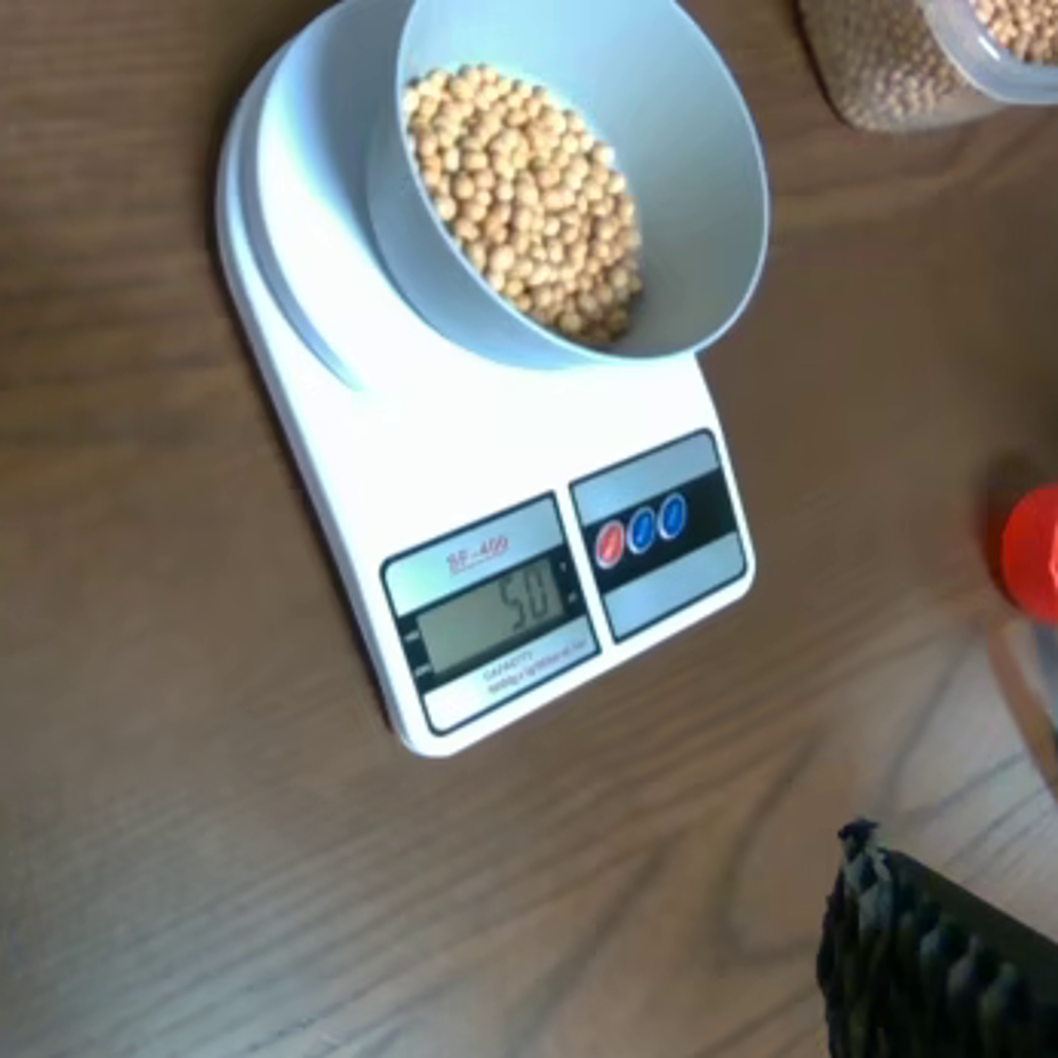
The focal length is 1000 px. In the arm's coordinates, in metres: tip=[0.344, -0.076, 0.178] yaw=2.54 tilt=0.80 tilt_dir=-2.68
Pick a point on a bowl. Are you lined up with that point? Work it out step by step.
Bowl: pixel (622, 56)
Spot straight below the gripper: (82, 814)
Error right in the picture ≈ 0.126 m
Error up in the picture ≈ 0.223 m
Picture right, in the arm's axes = (cos(yaw), sin(yaw)) = (cos(2.54), sin(2.54)) = (-0.824, 0.566)
Picture up, in the arm's axes = (-sin(yaw), cos(yaw)) = (-0.566, -0.824)
Move = error right × picture right + error up × picture up = 0.126 × (-0.824, 0.566) + 0.223 × (-0.566, -0.824) = (-0.230, -0.112) m
Goal = tip + move = (0.344, -0.076) + (-0.230, -0.112) = (0.114, -0.188) m
Length of the move = √((-0.230)² + (-0.112)²) = 0.256 m
Lined up (within 0.02 m)? 0.256 ≥ 0.02, so no
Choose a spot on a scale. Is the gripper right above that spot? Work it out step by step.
Scale: pixel (527, 493)
Spot straight below the gripper: (82, 814)
Error right in the picture ≈ 0.123 m
Error up in the picture ≈ 0.098 m
Picture right, in the arm's axes = (cos(yaw), sin(yaw)) = (cos(2.54), sin(2.54)) = (-0.824, 0.566)
Picture up, in the arm's axes = (-sin(yaw), cos(yaw)) = (-0.566, -0.824)
Move = error right × picture right + error up × picture up = 0.123 × (-0.824, 0.566) + 0.098 × (-0.566, -0.824) = (-0.157, -0.011) m
Goal = tip + move = (0.344, -0.076) + (-0.157, -0.011) = (0.187, -0.087) m
Length of the move = √((-0.157)² + (-0.011)²) = 0.157 m
Lined up (within 0.02 m)? 0.157 ≥ 0.02, so no
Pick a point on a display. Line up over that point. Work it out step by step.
Display: pixel (512, 600)
Spot straight below the gripper: (82, 814)
Error right in the picture ≈ 0.121 m
Error up in the picture ≈ 0.065 m
Picture right, in the arm's axes = (cos(yaw), sin(yaw)) = (cos(2.54), sin(2.54)) = (-0.824, 0.566)
Picture up, in the arm's axes = (-sin(yaw), cos(yaw)) = (-0.566, -0.824)
Move = error right × picture right + error up × picture up = 0.121 × (-0.824, 0.566) + 0.065 × (-0.566, -0.824) = (-0.136, 0.015) m
Goal = tip + move = (0.344, -0.076) + (-0.136, 0.015) = (0.208, -0.061) m
Length of the move = √((-0.136)² + 0.015²) = 0.137 m
Lined up already (within 0.02 m)? 0.137 ≥ 0.02, so no
